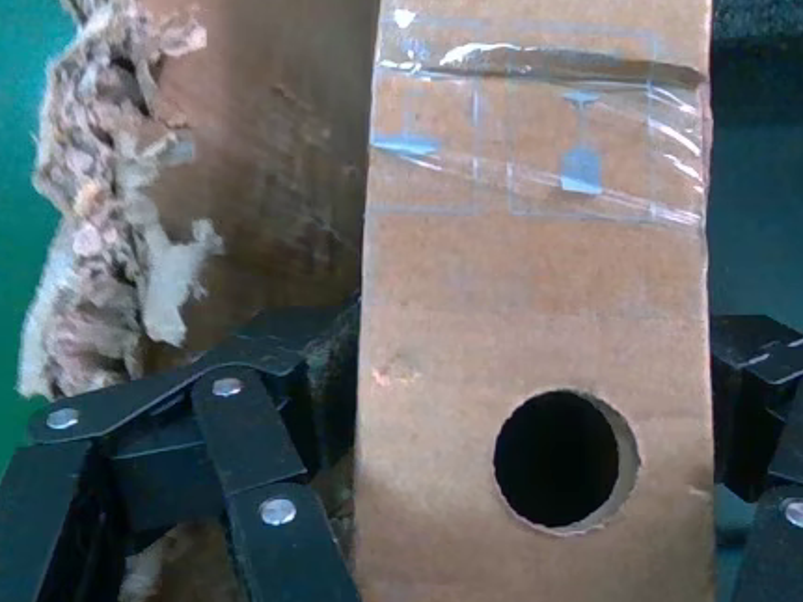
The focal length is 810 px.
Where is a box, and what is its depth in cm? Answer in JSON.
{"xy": [481, 349], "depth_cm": 12.2}
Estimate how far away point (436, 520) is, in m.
0.118
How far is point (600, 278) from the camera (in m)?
0.123
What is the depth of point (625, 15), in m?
0.126
